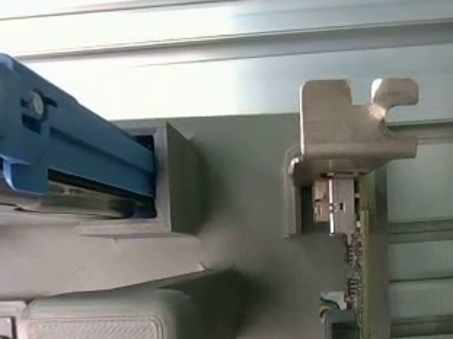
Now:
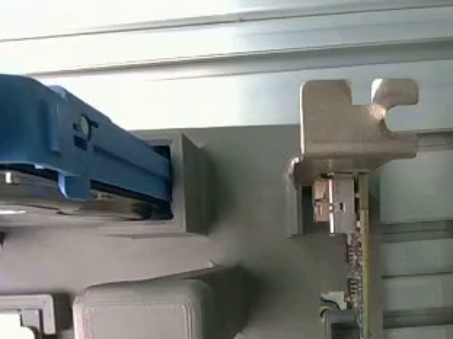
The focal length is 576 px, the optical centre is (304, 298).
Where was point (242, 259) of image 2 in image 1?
[236, 261]
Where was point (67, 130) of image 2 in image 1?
[12, 106]
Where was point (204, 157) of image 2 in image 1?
[193, 150]
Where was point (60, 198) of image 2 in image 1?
[8, 191]
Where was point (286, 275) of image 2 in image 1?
[283, 279]
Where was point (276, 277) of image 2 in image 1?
[272, 281]
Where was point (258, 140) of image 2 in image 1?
[253, 131]
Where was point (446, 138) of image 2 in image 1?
out of view
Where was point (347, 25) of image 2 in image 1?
[351, 4]
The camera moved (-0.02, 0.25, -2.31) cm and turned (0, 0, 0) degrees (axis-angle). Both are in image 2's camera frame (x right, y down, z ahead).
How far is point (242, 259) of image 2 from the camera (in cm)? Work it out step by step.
In image 1: (236, 261)
Lens distortion: small
With the camera's turn undone = (236, 261) rotated by (0, 0, 0) degrees = (236, 261)
Disparity in x = 236 - 242 = -6 px, too small to triangulate
Depth by eye ≈ 25.9 cm
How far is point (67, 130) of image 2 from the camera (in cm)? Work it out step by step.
In image 1: (12, 106)
Lens distortion: small
With the camera's turn undone = (12, 106) rotated by (0, 0, 0) degrees = (12, 106)
Disparity in x = 12 - 67 = -55 px
Pixels from centre = 12 - 304 = -292 px
Depth = (focal length × move right - pixels from centre × move ahead) / disparity = (576 × (-0.02) - (-292) × (-2.31)) / (-55) = (-11.52 - 674.52) / (-55) = -686.04 / (-55) = 12.5 cm
